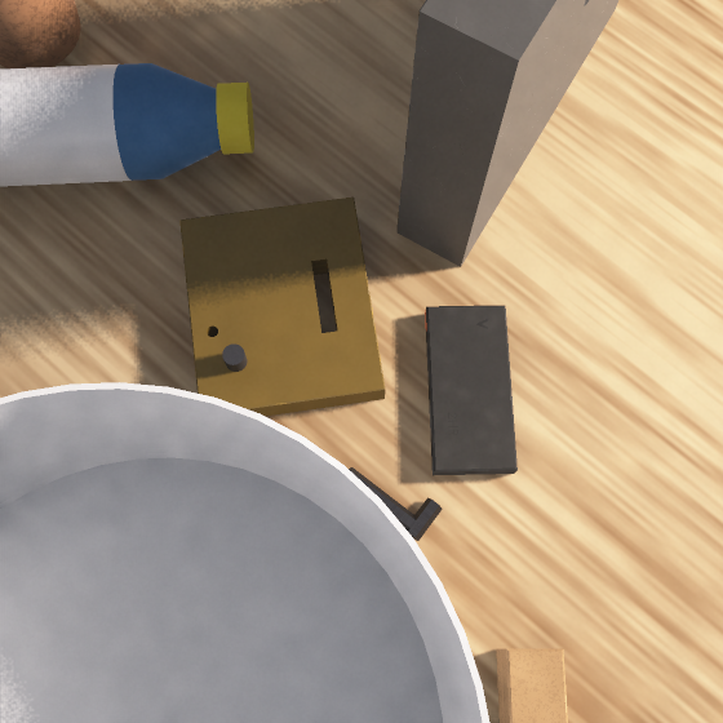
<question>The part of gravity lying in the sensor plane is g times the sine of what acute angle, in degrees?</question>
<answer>17</answer>
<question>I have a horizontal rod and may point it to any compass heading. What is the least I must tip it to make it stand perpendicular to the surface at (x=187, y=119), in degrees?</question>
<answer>52</answer>
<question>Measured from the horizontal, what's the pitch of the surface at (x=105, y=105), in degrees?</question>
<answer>14</answer>
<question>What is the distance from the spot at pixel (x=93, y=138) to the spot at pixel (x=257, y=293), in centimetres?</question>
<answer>9.3</answer>
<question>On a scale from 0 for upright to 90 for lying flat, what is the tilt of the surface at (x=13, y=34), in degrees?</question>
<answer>4</answer>
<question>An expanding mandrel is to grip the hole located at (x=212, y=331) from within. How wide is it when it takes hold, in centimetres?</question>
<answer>0.5</answer>
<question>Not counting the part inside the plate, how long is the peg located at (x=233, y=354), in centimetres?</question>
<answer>1.0</answer>
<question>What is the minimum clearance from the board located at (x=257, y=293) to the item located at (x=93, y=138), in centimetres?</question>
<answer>2.1</answer>
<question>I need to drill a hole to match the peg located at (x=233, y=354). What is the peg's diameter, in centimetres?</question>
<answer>0.9</answer>
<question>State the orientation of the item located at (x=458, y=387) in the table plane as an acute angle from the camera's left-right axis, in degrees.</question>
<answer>89</answer>
